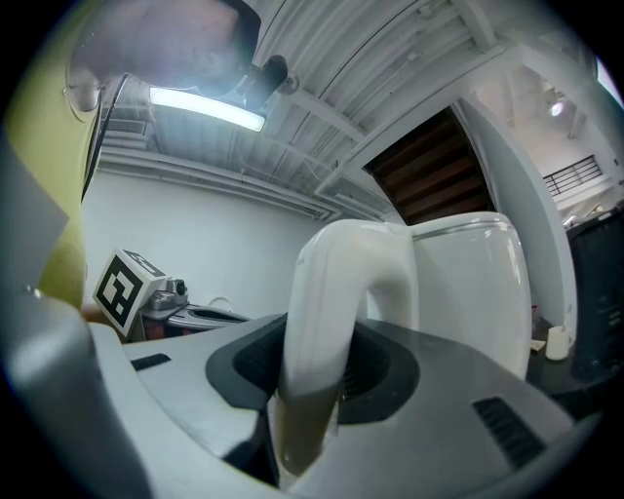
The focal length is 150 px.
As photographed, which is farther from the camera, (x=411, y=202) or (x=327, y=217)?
(x=327, y=217)

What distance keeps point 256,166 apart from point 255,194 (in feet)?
1.503

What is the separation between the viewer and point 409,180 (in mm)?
1686

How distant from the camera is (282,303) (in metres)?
2.182

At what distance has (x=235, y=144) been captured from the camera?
163.1cm

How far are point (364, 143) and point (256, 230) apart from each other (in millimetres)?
1926

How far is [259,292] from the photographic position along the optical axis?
2059mm

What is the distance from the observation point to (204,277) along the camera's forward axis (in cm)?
171.8

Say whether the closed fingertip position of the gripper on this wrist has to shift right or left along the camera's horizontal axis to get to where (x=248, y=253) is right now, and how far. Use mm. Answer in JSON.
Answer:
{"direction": "left", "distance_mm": 975}

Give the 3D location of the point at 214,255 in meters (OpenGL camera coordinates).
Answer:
(-1.402, -0.134, -1.858)

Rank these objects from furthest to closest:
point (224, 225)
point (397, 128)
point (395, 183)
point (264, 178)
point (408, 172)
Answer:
point (264, 178), point (224, 225), point (395, 183), point (408, 172), point (397, 128)

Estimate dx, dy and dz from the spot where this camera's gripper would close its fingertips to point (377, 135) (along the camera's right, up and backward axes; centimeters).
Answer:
(69.0, 122.1, -116.4)

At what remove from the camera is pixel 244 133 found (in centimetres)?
148.0

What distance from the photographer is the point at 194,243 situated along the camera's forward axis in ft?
5.734

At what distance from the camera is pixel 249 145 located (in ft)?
5.480

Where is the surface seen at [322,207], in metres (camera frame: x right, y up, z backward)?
(0.163, 0.702, -2.575)

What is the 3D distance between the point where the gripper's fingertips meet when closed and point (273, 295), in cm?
223.8

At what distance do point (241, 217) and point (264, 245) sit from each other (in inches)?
22.83

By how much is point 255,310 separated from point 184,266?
116.7cm

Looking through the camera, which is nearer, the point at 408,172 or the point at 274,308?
the point at 408,172

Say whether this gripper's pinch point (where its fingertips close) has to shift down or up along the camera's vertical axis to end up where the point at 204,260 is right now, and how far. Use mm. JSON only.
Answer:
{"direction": "down", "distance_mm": 146}

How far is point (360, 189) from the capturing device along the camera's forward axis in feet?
8.101

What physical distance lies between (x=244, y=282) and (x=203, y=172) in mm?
1687

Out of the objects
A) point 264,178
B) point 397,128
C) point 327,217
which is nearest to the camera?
point 397,128

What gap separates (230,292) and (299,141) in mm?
2219

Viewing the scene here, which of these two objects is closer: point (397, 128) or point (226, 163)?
point (397, 128)

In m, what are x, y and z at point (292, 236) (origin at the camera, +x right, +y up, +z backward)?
(-0.355, 0.177, -2.578)
